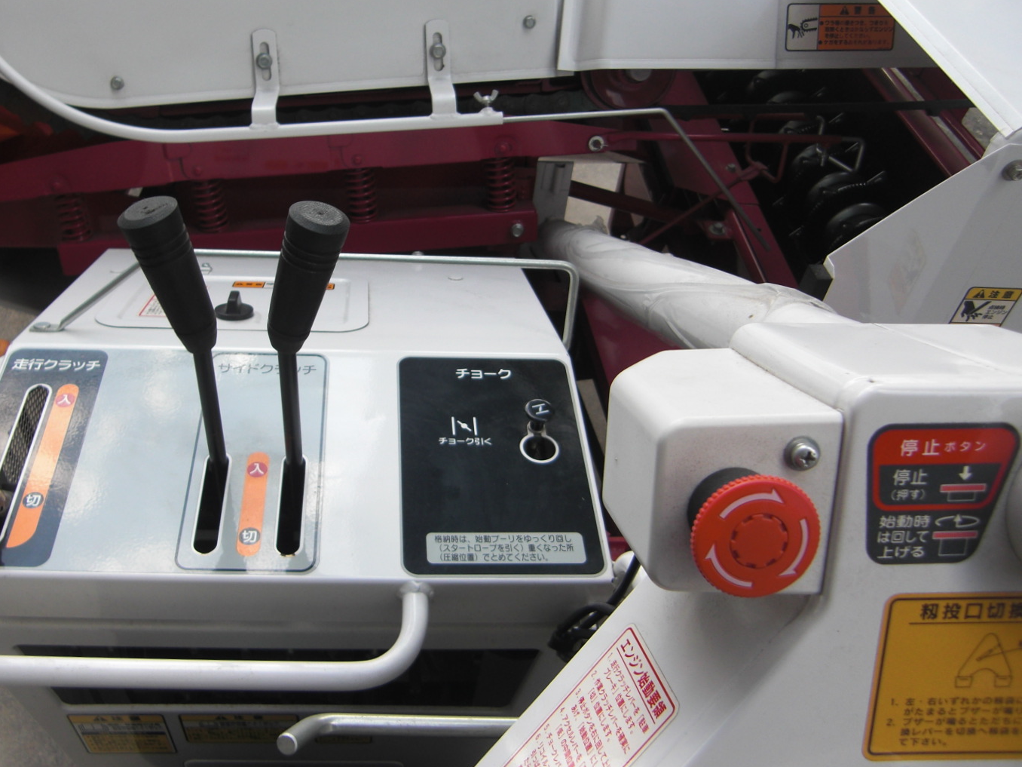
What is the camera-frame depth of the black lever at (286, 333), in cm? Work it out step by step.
Edges: (329, 204), (277, 549)
True size parallel to the image plane ~ 19.4 cm
Size in pixels = sqrt((329 - 277)**2 + (549 - 204)**2) = 349 px
Focal length ~ 970 px
Depth = focal length * true size / size in pixels = 970 * 19.4 / 349 = 53.9 cm
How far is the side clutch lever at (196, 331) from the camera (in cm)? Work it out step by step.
Edges: (126, 209), (227, 464)
True size parallel to the image plane ~ 15.3 cm
Size in pixels = sqrt((227 - 126)**2 + (464 - 209)**2) = 274 px
Depth = focal length * true size / size in pixels = 970 * 15.3 / 274 = 54.2 cm
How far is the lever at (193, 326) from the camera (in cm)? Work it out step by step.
Edges: (123, 212), (225, 477)
True size parallel to the image plane ~ 15.8 cm
Size in pixels = sqrt((225 - 123)**2 + (477 - 212)**2) = 284 px
Depth = focal length * true size / size in pixels = 970 * 15.8 / 284 = 54.0 cm
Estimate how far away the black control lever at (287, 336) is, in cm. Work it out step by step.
Edges: (329, 204), (276, 547)
True size parallel to the image plane ~ 19.3 cm
Size in pixels = sqrt((329 - 276)**2 + (547 - 204)**2) = 347 px
Depth = focal length * true size / size in pixels = 970 * 19.3 / 347 = 54.0 cm
